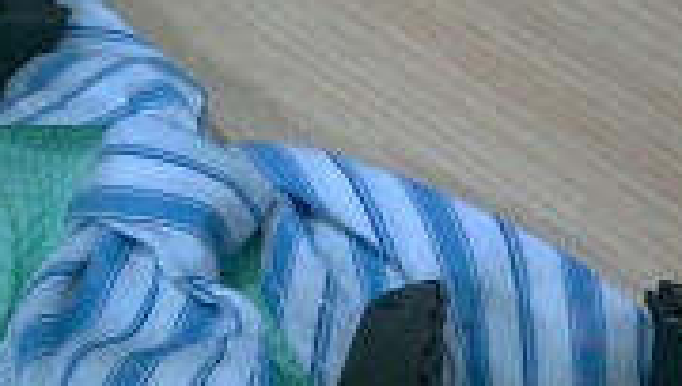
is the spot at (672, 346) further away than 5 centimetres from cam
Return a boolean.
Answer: True
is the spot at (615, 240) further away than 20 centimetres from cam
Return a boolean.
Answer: False
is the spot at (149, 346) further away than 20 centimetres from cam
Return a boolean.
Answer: False
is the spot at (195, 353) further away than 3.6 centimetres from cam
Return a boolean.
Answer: True
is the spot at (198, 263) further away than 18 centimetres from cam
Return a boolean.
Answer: False
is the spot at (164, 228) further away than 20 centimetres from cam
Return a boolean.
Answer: False
